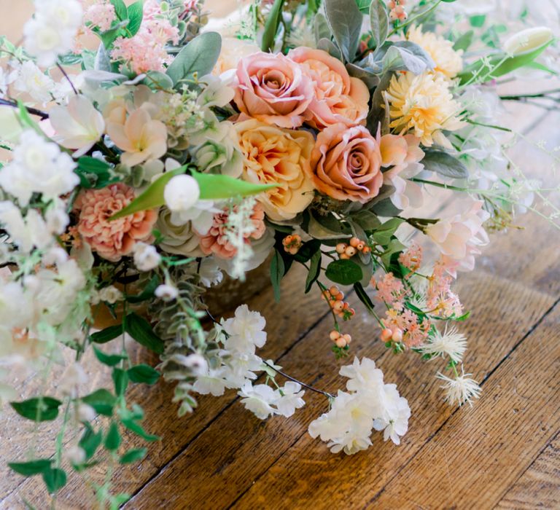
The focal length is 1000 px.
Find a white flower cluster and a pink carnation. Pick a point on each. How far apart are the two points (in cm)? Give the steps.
White flower cluster: pixel (247, 367), depth ≈ 86.2 cm
Pink carnation: pixel (116, 229), depth ≈ 78.8 cm
Difference across the image ≈ 15.5 cm
Depth difference = 86.2 - 78.8 = 7.4 cm
Straight-line distance = √(difference across the image² + depth difference²) = √(15.5² + 7.4²) = 17.2 cm
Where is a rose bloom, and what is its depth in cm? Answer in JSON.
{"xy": [278, 166], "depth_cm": 86.0}
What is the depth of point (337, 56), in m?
0.91
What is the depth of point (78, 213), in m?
0.82
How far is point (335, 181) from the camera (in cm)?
85.6
